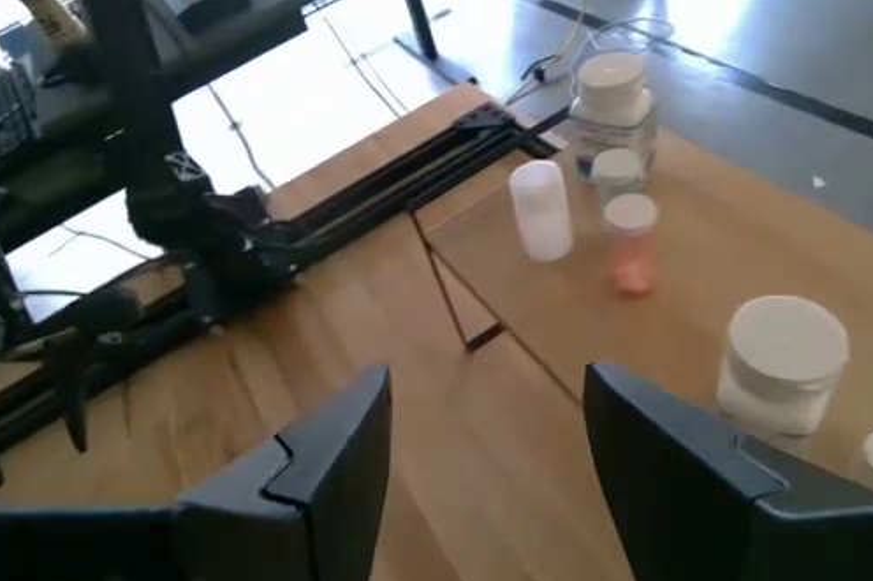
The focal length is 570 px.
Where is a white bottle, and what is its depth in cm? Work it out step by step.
Location: (613, 118)
Endpoints: (571, 119), (653, 106)
Size in the image = √((653 − 571)² + (119 − 106)²) = 83 px
Physical size ≈ 5.2 cm
Depth = focal length × physical size ÷ size in the image = 570 × 5.2 ÷ 83 = 35.7 cm
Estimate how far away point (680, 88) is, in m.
2.14
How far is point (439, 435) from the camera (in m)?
0.49
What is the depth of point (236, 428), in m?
0.55
